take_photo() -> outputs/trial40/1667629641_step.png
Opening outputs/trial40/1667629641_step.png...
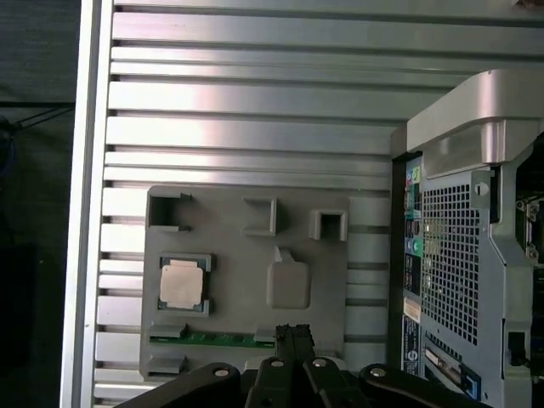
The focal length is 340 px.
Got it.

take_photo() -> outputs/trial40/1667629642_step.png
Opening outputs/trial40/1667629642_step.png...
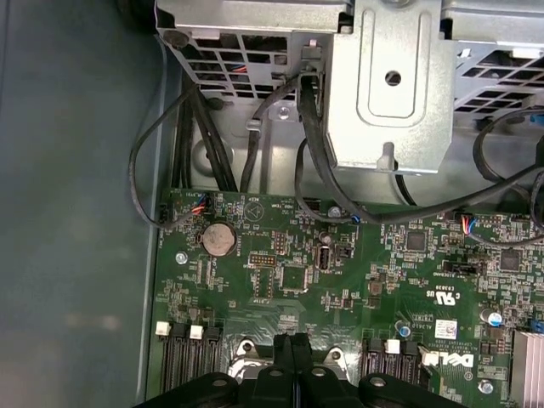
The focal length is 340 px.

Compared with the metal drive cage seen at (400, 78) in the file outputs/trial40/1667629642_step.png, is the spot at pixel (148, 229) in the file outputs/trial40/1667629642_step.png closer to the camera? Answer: no
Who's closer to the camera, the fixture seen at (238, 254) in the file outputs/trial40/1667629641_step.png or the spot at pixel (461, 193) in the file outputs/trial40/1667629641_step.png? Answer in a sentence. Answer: It's the spot at pixel (461, 193) in the file outputs/trial40/1667629641_step.png.
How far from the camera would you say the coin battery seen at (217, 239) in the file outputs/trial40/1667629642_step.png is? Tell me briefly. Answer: About 0.21 metres from the camera.
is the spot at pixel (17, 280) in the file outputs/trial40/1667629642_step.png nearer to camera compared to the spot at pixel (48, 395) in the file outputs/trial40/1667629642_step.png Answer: yes
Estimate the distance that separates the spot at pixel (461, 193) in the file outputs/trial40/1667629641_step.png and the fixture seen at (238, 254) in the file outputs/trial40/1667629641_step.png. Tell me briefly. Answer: About 0.22 metres, straight-line.
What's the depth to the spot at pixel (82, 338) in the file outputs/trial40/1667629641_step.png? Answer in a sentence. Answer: The spot at pixel (82, 338) in the file outputs/trial40/1667629641_step.png sits about 0.37 metres away.
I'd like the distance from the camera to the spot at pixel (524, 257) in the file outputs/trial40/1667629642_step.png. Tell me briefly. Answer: 0.21 metres from the camera.
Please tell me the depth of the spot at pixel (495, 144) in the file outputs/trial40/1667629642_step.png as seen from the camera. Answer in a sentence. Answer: It's 0.22 metres away.
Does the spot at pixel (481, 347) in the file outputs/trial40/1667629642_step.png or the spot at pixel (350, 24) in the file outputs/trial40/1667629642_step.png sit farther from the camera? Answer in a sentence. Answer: The spot at pixel (481, 347) in the file outputs/trial40/1667629642_step.png is farther.
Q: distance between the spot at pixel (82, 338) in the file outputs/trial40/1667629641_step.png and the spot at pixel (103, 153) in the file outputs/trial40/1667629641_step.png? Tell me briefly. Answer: Close to 0.21 metres.
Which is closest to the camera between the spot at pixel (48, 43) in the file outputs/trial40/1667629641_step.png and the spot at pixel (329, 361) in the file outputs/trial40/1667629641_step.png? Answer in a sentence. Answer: The closer one is the spot at pixel (329, 361) in the file outputs/trial40/1667629641_step.png.
